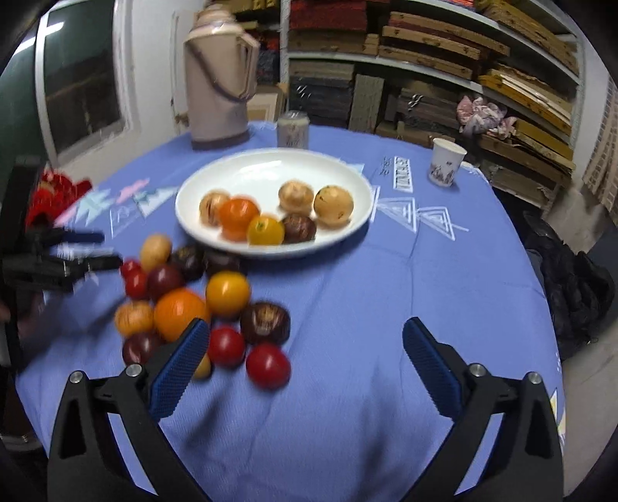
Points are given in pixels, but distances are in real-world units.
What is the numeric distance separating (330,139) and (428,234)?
0.387 m

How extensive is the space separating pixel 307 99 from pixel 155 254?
1.418 m

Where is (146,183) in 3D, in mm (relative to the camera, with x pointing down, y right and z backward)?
(-144, -323, -388)

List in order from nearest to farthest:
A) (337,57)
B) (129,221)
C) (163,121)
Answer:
(129,221), (337,57), (163,121)

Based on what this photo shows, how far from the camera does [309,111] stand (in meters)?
1.288

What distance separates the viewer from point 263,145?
1.685 feet

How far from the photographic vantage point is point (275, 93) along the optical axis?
1180 mm

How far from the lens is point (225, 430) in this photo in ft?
0.408

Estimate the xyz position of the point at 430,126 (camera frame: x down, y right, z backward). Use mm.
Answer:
(-717, 698, -1052)

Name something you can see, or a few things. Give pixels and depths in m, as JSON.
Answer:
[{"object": "tall beige thermos", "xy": [217, 77], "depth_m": 0.383}, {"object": "white plate", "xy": [240, 173], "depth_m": 0.363}, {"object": "drink can", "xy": [292, 129], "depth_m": 0.404}, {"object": "paper cup", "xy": [445, 162], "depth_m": 0.367}]

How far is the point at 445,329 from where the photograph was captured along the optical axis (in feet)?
0.608

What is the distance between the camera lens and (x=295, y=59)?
42.47 inches

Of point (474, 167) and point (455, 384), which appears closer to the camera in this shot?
point (455, 384)

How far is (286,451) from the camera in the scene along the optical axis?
11.6cm

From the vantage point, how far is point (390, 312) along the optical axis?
0.202m

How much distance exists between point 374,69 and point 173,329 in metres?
1.492

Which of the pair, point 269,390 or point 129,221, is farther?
point 129,221

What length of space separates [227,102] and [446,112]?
117.7 centimetres
